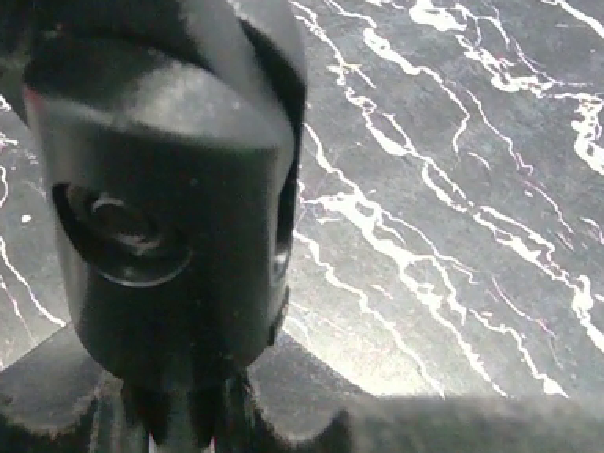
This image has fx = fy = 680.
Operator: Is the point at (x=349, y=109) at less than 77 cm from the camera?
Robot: Yes.
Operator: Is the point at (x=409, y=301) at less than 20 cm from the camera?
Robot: No.
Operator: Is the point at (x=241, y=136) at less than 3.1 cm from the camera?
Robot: No.
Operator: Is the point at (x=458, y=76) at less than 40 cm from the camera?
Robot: No.
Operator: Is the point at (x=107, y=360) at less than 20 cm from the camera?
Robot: Yes.
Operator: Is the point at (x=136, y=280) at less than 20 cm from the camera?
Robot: Yes.
